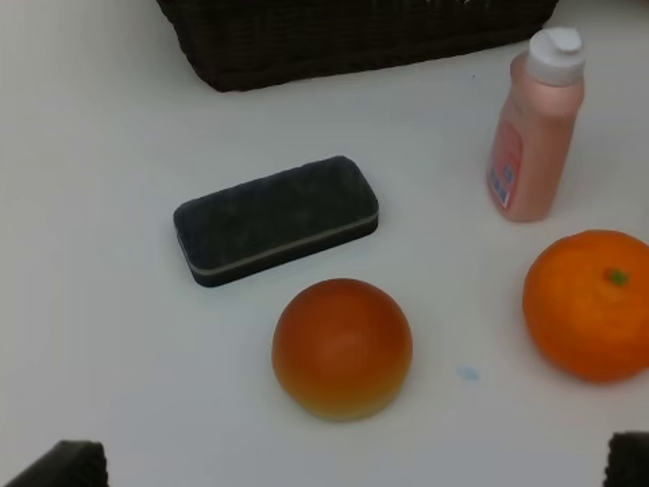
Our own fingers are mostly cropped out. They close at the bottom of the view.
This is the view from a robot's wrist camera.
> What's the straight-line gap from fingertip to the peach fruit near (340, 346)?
21.4 centimetres.
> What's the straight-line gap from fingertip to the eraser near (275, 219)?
30.2 centimetres.
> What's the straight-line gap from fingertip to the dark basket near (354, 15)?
38.9 centimetres.
